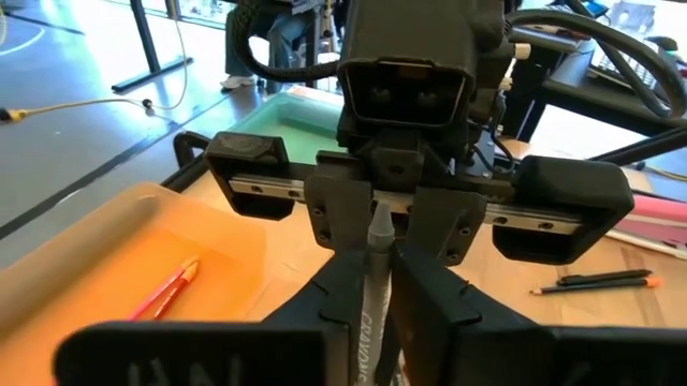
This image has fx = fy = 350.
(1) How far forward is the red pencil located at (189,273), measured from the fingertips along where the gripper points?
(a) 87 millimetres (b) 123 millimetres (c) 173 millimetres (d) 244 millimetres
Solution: d
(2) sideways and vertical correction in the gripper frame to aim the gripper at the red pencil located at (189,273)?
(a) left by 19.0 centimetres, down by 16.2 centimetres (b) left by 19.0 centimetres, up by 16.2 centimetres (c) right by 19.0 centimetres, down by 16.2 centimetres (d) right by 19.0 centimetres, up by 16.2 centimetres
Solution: a
